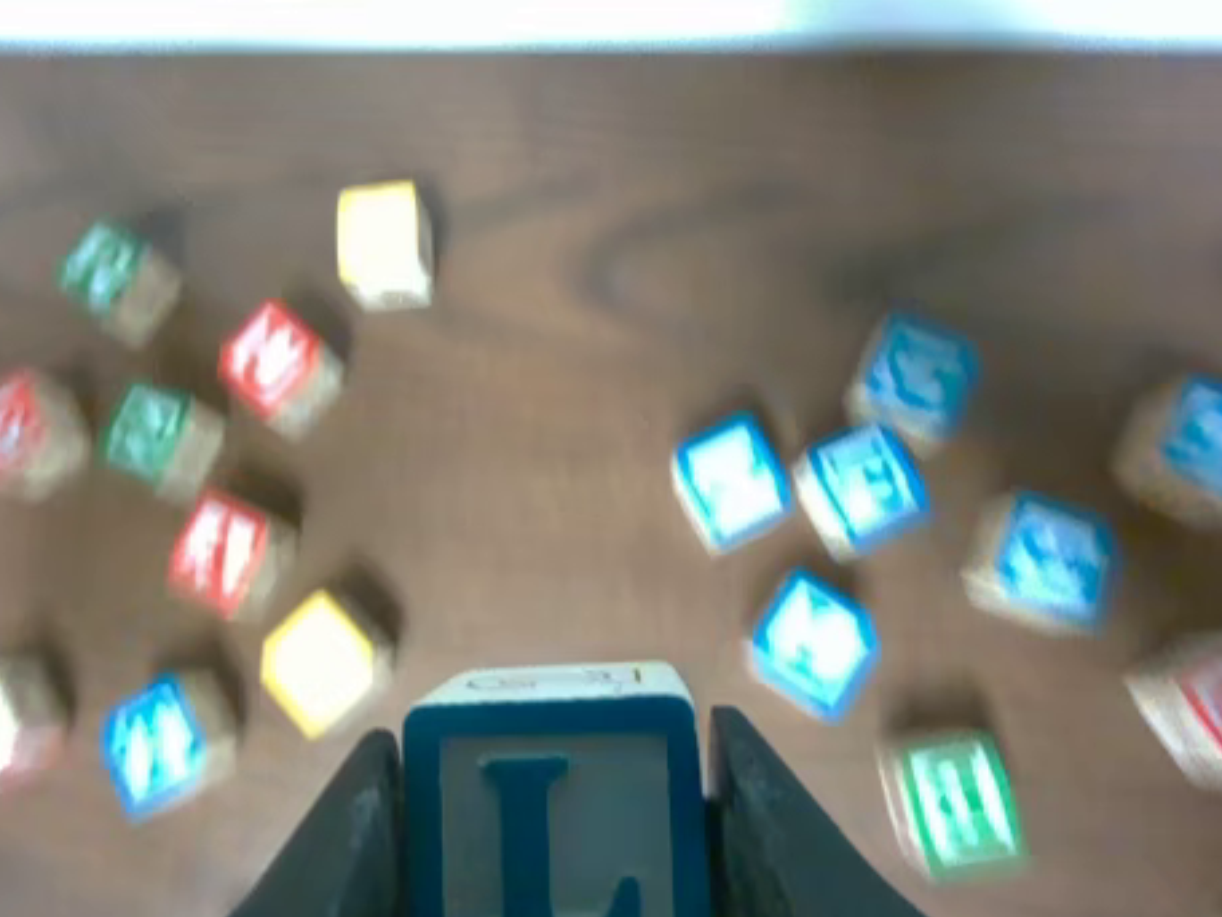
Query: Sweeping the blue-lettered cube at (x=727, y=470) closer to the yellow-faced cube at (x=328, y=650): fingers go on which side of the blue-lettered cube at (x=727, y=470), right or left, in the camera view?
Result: Right
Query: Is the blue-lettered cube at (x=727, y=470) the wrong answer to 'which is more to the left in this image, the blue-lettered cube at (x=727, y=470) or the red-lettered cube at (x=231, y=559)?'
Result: Yes
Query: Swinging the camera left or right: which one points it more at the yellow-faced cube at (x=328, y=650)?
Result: Left
